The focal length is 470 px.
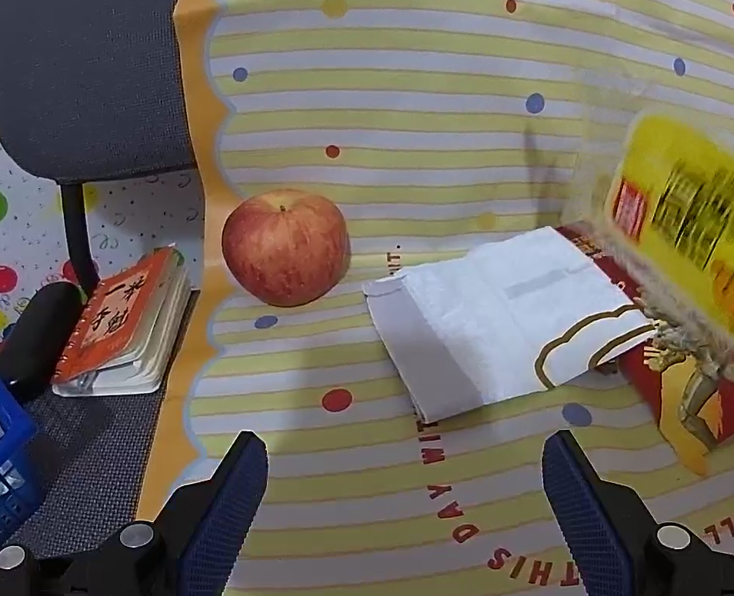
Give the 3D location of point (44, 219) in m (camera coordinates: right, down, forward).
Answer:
(-0.363, -0.091, 0.438)

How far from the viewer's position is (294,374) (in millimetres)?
251

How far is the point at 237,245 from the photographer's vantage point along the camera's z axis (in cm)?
27.1

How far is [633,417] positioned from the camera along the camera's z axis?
0.20 m

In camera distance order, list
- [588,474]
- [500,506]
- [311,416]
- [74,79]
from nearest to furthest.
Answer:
[588,474], [500,506], [311,416], [74,79]

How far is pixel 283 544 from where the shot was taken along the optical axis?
0.17m

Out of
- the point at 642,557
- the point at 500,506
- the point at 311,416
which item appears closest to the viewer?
the point at 642,557

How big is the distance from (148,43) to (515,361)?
0.30m

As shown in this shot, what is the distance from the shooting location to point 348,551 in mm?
168

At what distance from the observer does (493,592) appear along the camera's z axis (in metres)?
0.14

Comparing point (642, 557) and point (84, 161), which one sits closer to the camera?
point (642, 557)

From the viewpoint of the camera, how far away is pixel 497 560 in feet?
0.51

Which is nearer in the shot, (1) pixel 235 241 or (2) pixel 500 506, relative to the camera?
(2) pixel 500 506

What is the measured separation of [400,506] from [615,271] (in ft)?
0.61

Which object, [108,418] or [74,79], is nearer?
[108,418]

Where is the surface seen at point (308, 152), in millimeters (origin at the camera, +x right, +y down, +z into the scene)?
(-40, -97, 307)

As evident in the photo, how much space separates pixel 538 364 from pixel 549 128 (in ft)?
0.59

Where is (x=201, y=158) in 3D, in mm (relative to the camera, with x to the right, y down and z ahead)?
(-117, -98, 309)

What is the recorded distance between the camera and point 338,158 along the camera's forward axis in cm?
30.9

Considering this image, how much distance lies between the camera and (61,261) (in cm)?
47.5

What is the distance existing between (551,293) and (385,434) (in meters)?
0.12

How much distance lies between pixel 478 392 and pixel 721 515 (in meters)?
0.13

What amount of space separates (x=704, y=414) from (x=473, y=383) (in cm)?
11.8
